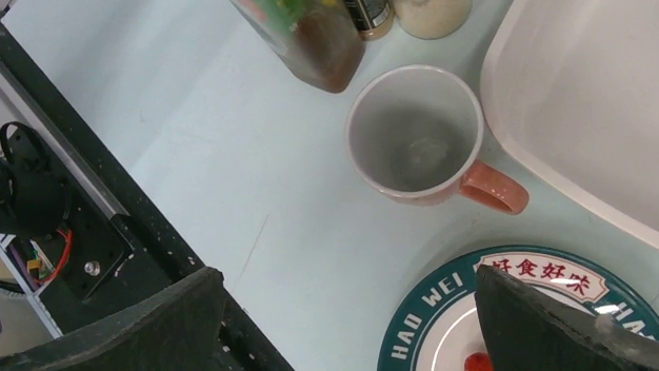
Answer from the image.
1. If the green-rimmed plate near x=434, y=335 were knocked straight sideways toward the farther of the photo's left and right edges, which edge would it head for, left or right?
left
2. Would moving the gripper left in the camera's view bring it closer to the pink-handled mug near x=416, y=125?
no
